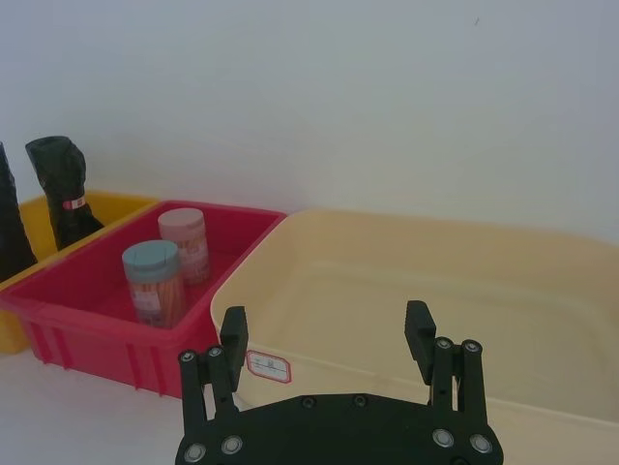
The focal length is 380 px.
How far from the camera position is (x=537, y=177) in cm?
38.9

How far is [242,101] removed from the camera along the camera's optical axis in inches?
17.24

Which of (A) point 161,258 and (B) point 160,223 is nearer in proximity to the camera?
(A) point 161,258

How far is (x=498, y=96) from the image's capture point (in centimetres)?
36.7

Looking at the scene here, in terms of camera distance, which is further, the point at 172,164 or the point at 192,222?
the point at 172,164

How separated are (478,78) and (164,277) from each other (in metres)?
0.35

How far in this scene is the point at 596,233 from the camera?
0.40m

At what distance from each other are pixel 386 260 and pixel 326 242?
0.246 ft

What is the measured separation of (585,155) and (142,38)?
493mm

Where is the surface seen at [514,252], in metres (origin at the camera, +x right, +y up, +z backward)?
(0.225, -0.022, -0.418)

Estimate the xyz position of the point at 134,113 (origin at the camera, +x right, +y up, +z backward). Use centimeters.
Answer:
(-22.4, 15.1, -48.1)

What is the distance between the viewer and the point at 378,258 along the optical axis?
0.46 metres

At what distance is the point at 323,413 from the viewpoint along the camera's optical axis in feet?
0.36

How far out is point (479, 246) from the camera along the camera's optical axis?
1.396 ft

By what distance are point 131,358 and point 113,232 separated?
180 millimetres

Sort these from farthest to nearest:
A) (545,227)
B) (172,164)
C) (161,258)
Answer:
(172,164)
(545,227)
(161,258)

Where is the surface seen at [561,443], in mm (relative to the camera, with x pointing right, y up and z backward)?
(137, -116, -206)

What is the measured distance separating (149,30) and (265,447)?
47.3cm

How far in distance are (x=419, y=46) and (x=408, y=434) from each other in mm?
363

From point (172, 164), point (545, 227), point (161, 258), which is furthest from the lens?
point (172, 164)

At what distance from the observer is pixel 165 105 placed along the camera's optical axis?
0.47 metres

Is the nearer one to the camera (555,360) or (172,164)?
(555,360)

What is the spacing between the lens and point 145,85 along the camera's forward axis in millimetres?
462
